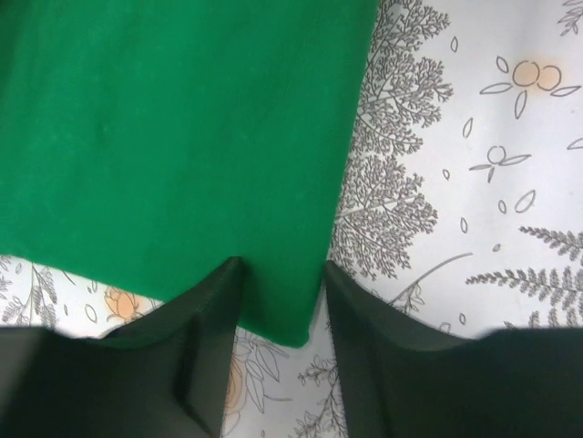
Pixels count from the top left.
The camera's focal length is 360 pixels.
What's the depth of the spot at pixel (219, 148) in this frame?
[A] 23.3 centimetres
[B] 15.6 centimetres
[B]
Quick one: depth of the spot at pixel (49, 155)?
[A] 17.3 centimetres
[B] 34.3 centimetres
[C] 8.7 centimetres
[A]
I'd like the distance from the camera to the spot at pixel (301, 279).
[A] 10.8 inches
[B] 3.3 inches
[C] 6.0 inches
[C]
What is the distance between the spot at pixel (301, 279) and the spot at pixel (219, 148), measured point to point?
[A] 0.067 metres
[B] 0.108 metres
[A]
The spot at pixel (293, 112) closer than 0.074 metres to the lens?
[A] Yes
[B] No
[B]
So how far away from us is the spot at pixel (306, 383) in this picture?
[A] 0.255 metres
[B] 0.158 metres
[B]
